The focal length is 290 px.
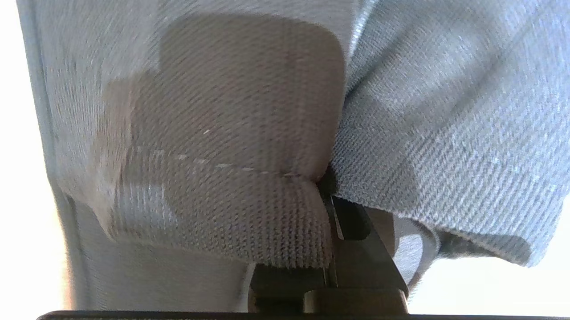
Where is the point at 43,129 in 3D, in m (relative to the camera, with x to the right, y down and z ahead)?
(-0.131, -0.016, 0.155)

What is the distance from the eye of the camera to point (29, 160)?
161mm

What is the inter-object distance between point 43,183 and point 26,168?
0.012m

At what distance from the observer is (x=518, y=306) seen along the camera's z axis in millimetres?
176

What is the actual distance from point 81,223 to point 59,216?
0.014 meters

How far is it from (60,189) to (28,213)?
0.088ft

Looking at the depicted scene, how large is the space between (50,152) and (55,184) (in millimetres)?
22

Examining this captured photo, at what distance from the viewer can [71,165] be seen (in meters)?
0.155

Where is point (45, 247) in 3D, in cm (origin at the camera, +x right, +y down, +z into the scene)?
(-15.4, 5.7, 18.3)

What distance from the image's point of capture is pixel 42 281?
0.191 meters

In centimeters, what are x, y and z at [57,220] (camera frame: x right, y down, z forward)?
(-14.2, 3.8, 17.8)

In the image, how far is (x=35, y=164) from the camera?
0.162 meters

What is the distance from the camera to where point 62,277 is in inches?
7.49

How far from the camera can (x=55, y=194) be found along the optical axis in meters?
0.172

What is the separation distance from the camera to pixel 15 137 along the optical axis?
0.156 m

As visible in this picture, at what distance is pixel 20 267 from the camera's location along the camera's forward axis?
0.187 meters
